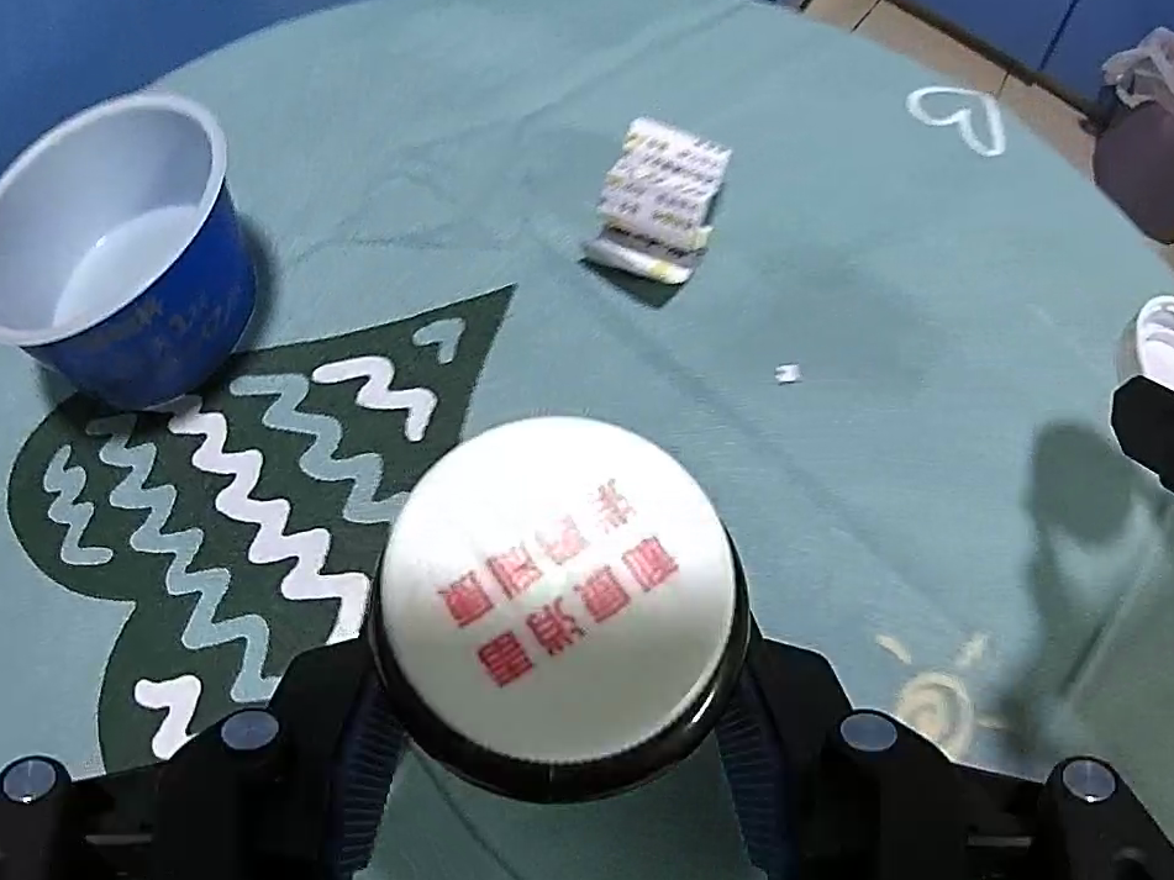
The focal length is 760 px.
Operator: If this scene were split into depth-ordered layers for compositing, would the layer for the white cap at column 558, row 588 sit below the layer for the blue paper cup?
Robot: no
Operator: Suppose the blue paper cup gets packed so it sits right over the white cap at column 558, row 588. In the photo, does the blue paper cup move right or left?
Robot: right
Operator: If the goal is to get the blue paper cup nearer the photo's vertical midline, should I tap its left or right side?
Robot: left
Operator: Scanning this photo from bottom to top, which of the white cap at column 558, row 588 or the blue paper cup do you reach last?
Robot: the blue paper cup
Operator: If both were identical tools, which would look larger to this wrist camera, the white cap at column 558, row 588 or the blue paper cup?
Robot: the white cap
